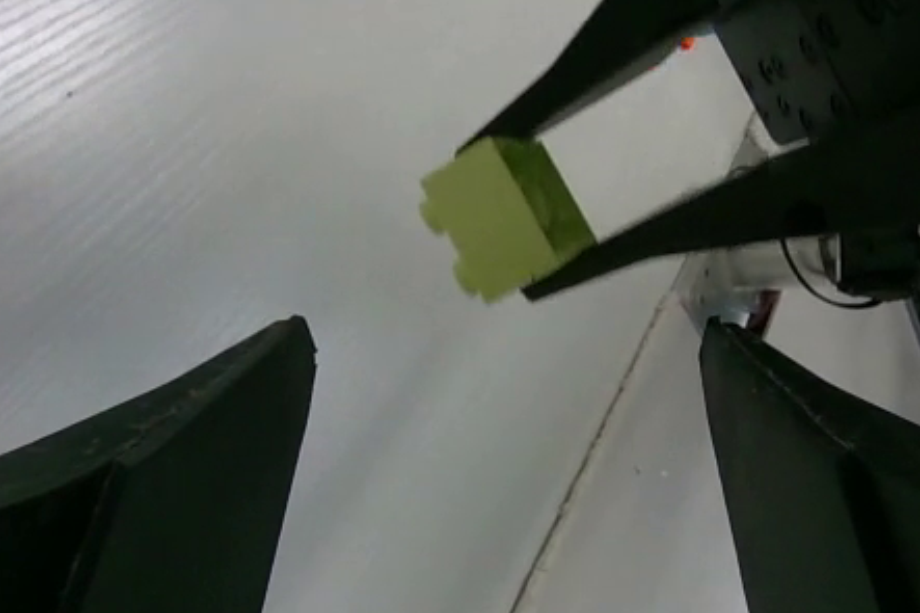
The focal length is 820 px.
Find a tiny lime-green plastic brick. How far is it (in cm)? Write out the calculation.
Position in the image: (511, 217)
Edges: (467, 148), (537, 280)
Size in the image = √((537 - 467)² + (280 - 148)²) = 149 px
Physical size ≈ 3.2 cm
Depth = focal length × physical size / size in the image = 820 × 3.2 / 149 = 17.6 cm
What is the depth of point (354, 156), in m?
0.37
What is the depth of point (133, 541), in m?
0.09
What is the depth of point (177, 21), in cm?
30.9
